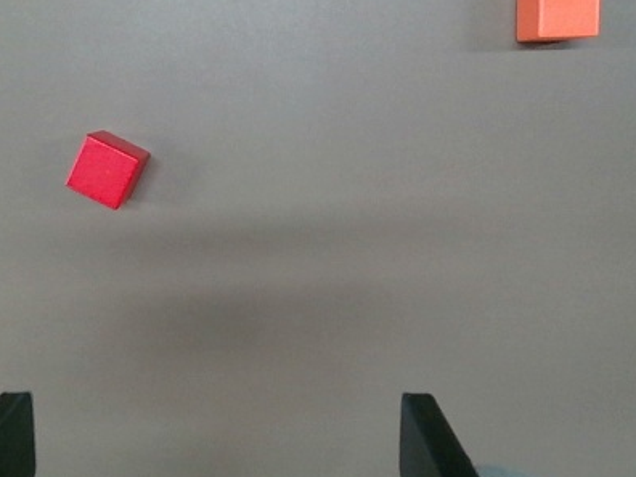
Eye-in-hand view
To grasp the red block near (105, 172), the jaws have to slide left.
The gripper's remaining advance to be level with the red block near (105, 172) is 361 mm.
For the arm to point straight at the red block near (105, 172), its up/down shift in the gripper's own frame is 30 mm up.
